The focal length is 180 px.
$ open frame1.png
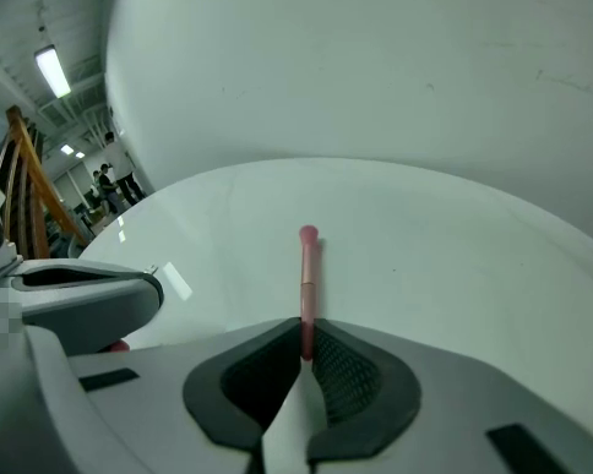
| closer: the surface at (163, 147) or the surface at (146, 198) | surface at (146, 198) |
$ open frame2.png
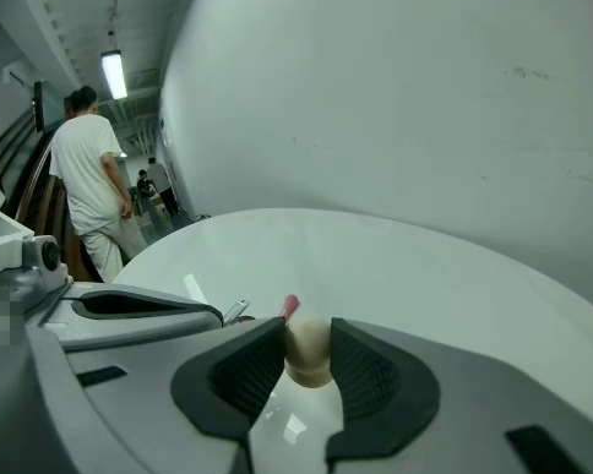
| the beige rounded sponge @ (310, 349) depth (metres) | 0.11 |
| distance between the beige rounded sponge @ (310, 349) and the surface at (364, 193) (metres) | 0.42 |
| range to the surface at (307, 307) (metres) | 0.24 |
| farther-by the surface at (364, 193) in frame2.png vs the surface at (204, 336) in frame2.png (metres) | 0.36 |
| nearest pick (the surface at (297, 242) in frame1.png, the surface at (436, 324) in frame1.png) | surface at (436, 324) in frame1.png |
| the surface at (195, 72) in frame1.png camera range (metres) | 0.44 |
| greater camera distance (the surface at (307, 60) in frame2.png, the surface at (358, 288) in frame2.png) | surface at (307, 60) in frame2.png |
